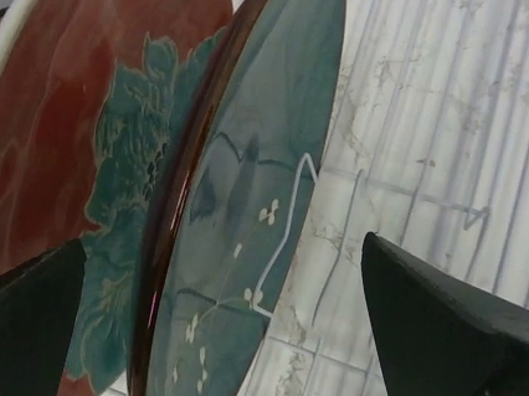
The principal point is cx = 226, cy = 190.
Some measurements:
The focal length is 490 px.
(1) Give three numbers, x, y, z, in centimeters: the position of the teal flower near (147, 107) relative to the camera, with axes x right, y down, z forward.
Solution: (-3.9, -4.0, 23.8)
